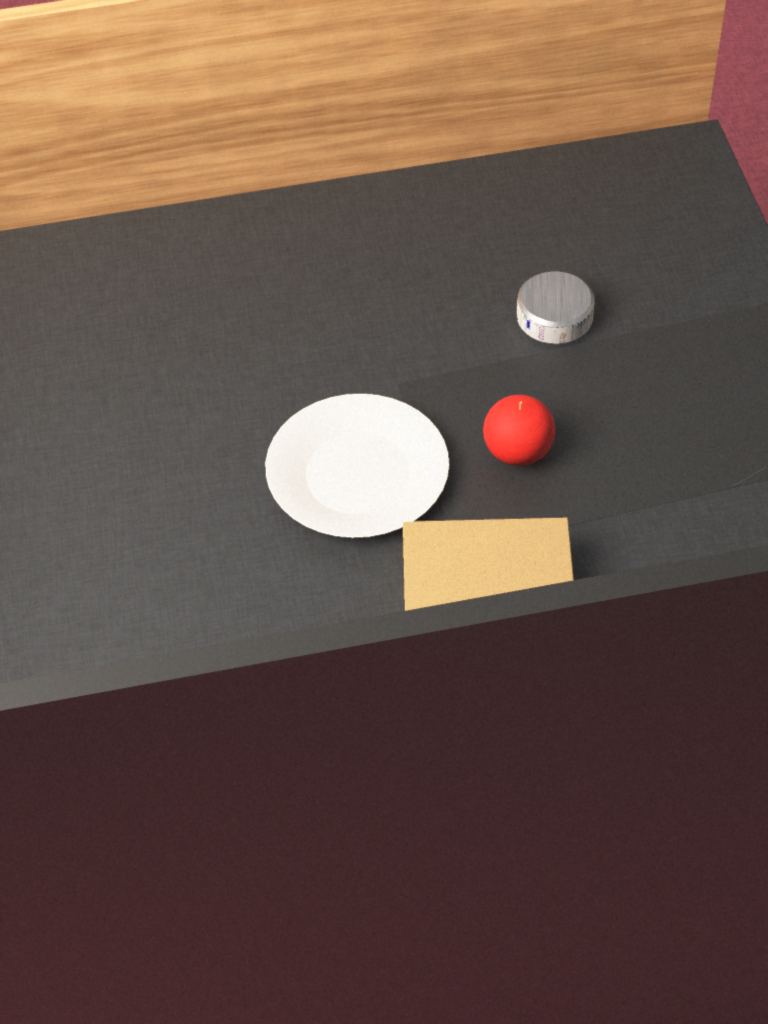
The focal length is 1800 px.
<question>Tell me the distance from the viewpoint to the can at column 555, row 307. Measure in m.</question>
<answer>I'd say 1.98 m.</answer>
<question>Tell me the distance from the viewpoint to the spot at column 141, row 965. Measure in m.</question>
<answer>I'd say 1.48 m.</answer>
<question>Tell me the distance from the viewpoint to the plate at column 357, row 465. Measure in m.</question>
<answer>I'd say 1.89 m.</answer>
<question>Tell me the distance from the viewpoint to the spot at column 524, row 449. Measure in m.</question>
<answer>I'd say 1.85 m.</answer>
